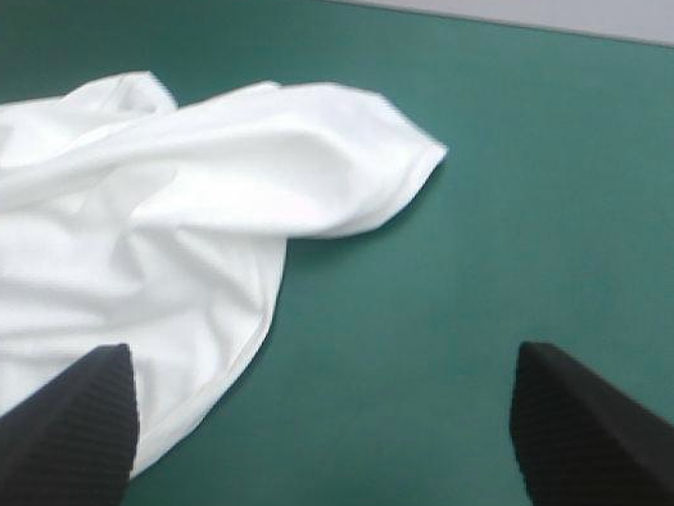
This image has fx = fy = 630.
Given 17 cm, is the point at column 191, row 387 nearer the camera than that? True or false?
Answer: false
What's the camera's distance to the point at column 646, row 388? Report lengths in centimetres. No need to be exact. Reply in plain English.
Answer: Somewhere near 37 cm.
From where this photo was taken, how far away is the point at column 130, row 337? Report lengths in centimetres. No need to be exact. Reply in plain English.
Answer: It's 38 cm away.
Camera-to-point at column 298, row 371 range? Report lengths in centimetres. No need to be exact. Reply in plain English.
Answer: Depth: 38 cm.
